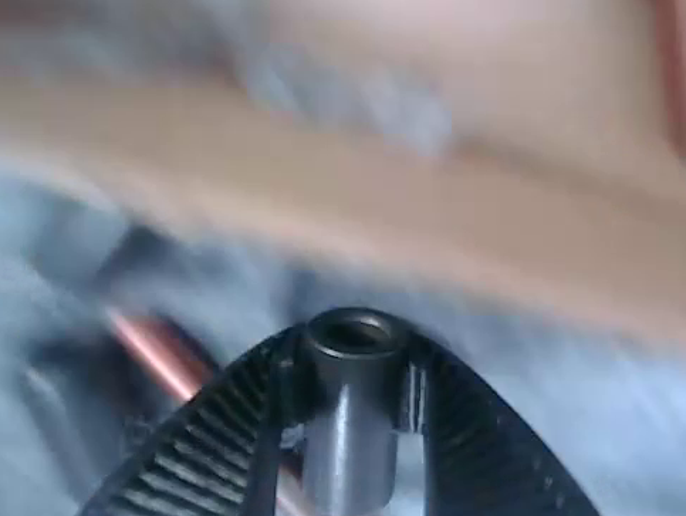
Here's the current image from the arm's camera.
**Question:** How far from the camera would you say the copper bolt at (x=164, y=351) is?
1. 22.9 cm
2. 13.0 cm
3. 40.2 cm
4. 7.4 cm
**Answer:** 2

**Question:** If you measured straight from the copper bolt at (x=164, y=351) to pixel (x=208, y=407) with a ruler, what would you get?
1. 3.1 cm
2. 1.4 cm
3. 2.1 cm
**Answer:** 1

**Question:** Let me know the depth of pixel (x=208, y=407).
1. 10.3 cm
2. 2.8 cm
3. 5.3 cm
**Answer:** 1

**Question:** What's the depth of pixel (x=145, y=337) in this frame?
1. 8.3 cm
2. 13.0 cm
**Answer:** 2

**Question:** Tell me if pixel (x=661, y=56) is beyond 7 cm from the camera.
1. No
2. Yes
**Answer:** 2

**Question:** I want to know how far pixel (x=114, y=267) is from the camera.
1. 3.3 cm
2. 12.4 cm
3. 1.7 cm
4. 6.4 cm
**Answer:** 2

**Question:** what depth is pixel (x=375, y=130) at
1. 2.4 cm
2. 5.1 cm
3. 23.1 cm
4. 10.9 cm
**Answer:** 4

